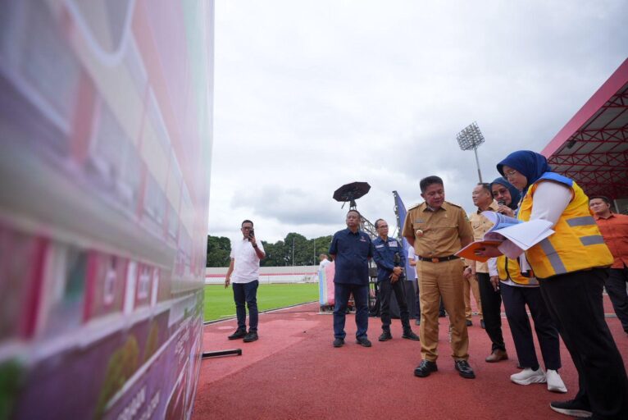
Who is nearer to the camera, the man in beige uniform at pixel (x=439, y=271) or the clipboard with papers at pixel (x=510, y=233)?
Answer: the clipboard with papers
Quick check: how far is the black shoe at pixel (x=571, y=408) from the point at (x=576, y=333)?
Answer: 0.56 m
Give me the range from the camera to the black trousers at pixel (x=525, y=330).
Answer: 2.76 m
Please report the distance between the lens and the woman wearing hijab at pixel (x=518, y=313).
Answer: 2.77 m
how far is it the man in beige uniform at pixel (x=439, y=271) to the woman wearing hijab at pixel (x=518, y=313)
Answer: 0.63 m
Checking: how far is the black shoe at pixel (x=571, y=408) from my camera right now?
Answer: 2.17 m
